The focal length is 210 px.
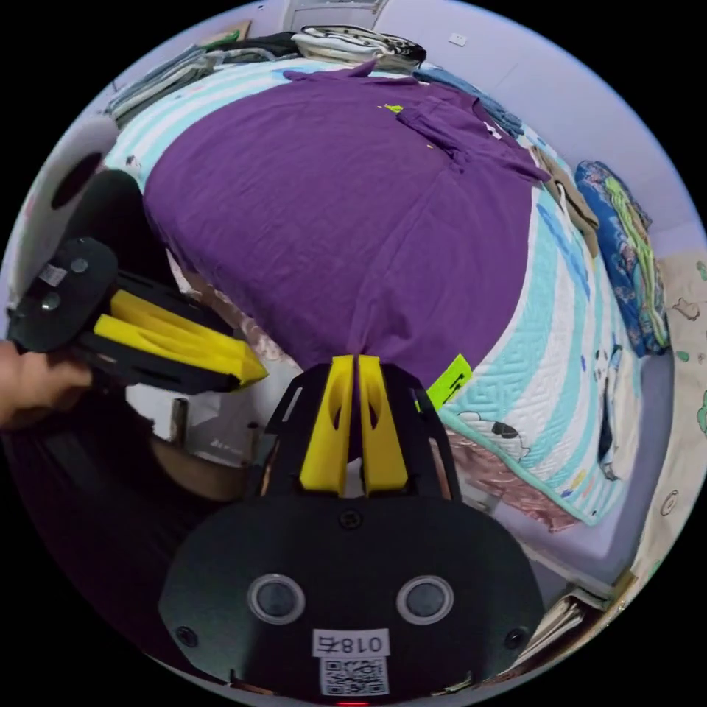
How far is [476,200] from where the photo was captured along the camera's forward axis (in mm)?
179

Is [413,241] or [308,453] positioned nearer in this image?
[308,453]

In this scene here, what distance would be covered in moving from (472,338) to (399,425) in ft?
0.52

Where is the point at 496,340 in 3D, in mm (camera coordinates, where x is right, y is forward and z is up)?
(158, 200, 23)

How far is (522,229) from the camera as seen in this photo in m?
0.19

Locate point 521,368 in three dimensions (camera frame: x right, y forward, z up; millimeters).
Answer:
(208, 213, -9)

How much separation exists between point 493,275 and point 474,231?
0.174ft

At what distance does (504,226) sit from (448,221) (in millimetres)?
91

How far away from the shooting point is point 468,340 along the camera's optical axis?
188mm

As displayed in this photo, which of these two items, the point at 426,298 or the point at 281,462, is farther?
the point at 426,298

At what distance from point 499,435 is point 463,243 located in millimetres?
250

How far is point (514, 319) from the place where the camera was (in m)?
0.20

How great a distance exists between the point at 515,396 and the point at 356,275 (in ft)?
0.80

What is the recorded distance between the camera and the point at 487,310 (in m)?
0.19

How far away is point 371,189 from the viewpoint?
0.551 feet

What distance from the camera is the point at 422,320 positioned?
17.7cm

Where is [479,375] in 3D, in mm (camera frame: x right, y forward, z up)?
(144, 218, -16)

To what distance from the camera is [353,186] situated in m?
0.17

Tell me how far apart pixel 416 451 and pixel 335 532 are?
0.04m

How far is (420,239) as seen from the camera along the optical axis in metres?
0.18

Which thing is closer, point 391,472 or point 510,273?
point 391,472
